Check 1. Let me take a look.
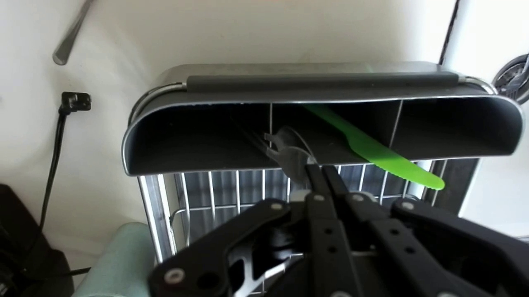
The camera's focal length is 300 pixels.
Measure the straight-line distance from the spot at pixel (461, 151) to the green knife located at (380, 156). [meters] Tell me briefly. Looks like 0.068 m.
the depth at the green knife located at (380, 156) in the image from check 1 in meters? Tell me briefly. About 0.234 m.
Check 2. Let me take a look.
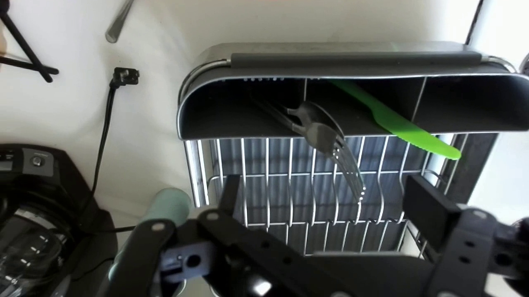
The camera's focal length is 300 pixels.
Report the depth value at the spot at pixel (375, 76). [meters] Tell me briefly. Close to 0.222 m.
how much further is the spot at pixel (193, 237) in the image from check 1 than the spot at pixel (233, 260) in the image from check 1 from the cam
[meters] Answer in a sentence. The spot at pixel (193, 237) in the image from check 1 is 0.294 m farther back.
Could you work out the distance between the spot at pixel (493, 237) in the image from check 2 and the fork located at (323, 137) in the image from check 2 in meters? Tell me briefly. roughly 0.141 m
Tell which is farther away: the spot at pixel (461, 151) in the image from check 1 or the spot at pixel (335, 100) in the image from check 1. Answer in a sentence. It's the spot at pixel (461, 151) in the image from check 1.
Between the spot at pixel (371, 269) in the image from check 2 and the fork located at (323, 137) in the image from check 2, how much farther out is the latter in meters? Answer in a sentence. The fork located at (323, 137) in the image from check 2 is farther by 0.141 m.
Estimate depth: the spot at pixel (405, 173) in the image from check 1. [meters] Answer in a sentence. It's about 0.225 m away.
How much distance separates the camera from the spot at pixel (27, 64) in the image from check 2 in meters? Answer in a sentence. It's 0.360 m away.
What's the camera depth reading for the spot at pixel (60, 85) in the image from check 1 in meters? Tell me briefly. Roughly 0.331 m.
